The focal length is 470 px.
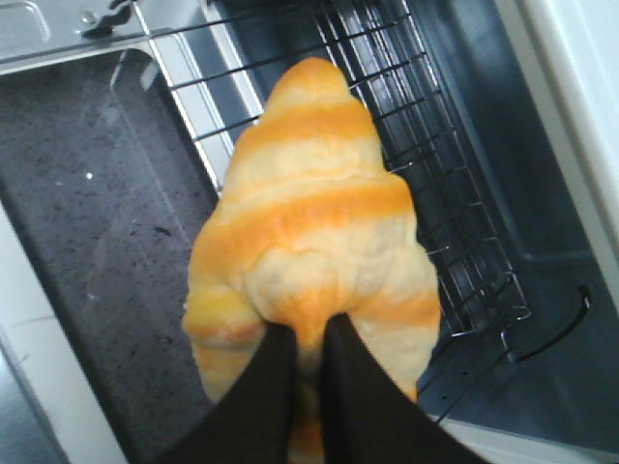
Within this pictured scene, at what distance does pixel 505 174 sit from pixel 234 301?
312 millimetres

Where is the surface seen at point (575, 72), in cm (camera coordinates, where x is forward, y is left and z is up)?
(14.2, -7.8, 4.4)

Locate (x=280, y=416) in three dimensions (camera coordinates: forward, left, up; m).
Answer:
(0.073, 0.005, -0.030)

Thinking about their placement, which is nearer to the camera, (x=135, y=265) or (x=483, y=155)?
(x=135, y=265)

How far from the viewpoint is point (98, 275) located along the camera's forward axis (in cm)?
24.1

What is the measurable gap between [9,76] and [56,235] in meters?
0.078

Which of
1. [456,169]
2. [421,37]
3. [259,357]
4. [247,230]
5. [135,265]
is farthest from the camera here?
[456,169]

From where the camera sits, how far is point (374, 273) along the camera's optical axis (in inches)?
4.57

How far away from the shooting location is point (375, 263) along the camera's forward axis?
0.383 feet

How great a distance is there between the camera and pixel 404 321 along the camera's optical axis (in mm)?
119

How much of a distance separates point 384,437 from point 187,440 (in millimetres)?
28

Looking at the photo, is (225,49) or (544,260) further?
(544,260)

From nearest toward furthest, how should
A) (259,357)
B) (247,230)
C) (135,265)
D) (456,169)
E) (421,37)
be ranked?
(259,357) < (247,230) < (135,265) < (421,37) < (456,169)

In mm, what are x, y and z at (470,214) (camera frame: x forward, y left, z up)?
(375, -124, 6)

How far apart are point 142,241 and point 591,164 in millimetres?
211

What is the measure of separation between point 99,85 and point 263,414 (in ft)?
0.765

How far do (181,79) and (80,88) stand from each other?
5.4cm

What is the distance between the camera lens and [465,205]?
0.374m

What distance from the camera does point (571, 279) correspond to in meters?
0.347

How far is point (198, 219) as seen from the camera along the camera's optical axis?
27.8 centimetres

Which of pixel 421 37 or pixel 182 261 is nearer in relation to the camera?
pixel 182 261

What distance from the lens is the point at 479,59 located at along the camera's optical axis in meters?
0.333

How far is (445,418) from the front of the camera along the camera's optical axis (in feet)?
0.904
